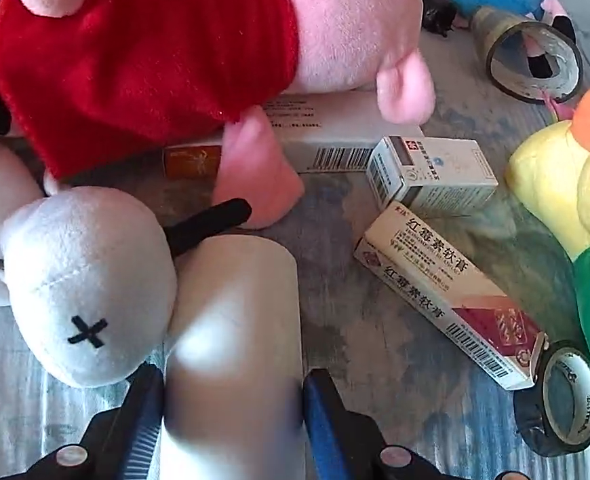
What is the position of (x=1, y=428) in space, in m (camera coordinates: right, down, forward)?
(-0.110, 0.072, 0.118)

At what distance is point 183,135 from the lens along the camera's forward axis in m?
0.157

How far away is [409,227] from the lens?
0.182 metres

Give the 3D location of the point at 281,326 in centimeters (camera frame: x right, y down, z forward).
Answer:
(-0.4, 2.5, 11.7)

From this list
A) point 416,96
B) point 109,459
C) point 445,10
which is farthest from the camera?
point 445,10

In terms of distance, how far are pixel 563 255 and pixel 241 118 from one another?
0.209 m

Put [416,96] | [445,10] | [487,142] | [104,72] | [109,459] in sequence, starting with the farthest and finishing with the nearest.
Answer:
[445,10]
[487,142]
[416,96]
[104,72]
[109,459]

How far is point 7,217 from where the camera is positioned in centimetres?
12.8

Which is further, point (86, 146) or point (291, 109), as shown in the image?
point (291, 109)

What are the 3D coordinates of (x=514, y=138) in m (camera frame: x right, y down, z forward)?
(0.166, -0.077, 0.276)

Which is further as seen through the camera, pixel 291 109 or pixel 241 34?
pixel 291 109

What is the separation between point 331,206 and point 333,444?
13.5 centimetres

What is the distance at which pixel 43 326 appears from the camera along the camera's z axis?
96 mm

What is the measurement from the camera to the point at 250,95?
154 mm

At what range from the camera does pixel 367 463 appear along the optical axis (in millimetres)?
78

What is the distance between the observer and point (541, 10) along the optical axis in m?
0.297

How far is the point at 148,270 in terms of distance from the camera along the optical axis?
4.29 inches

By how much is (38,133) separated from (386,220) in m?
0.144

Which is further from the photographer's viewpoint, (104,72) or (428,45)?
(428,45)

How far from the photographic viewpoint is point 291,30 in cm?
14.3

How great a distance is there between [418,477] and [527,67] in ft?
1.299

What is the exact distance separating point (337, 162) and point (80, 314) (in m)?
0.150

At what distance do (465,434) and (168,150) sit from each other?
180mm
